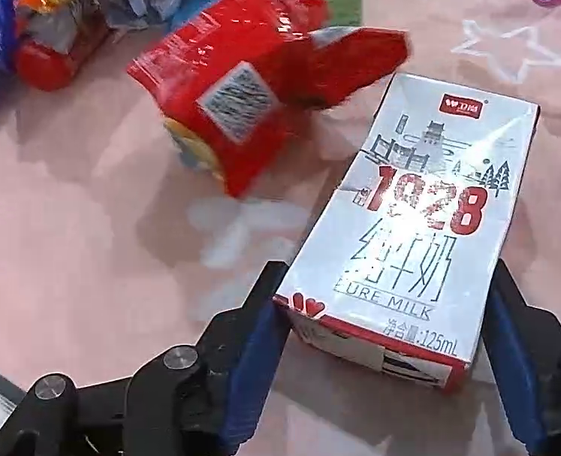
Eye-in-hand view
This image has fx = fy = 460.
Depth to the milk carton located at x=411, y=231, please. About 0.106 metres.
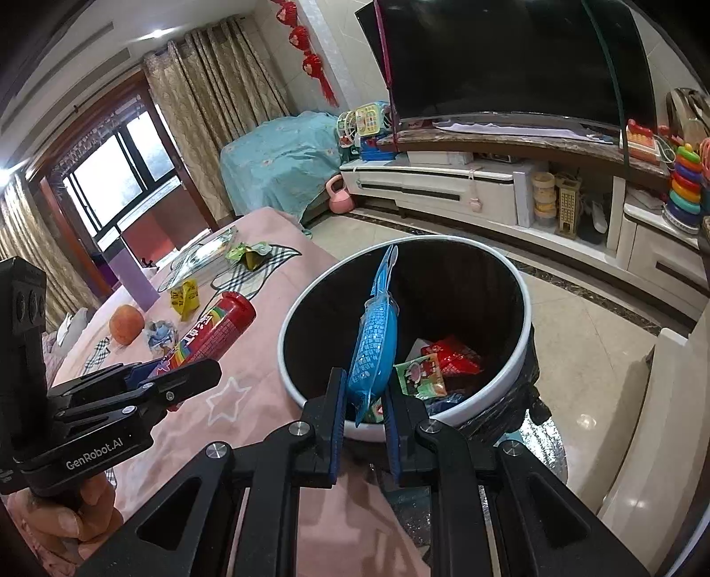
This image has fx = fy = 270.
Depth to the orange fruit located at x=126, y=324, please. About 0.428 metres.
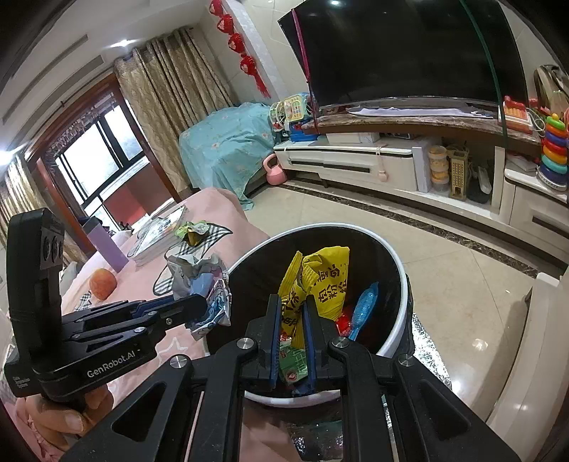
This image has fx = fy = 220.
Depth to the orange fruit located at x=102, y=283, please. About 0.436 metres.
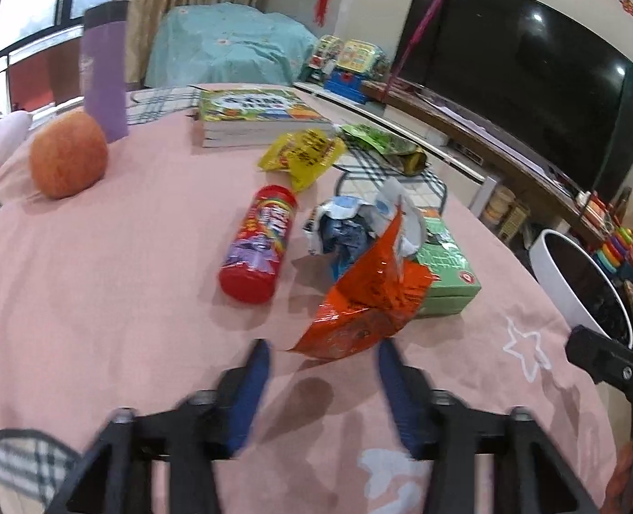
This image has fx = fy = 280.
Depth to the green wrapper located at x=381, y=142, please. About 0.335 metres.
